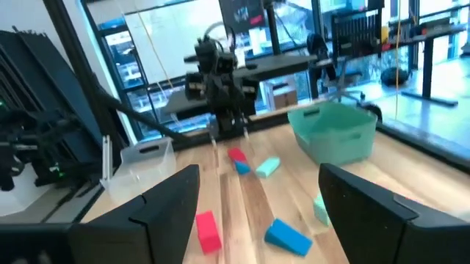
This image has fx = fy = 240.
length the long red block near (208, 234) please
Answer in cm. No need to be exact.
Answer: Approx. 6 centimetres.
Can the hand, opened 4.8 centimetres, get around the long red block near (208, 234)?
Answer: Yes.
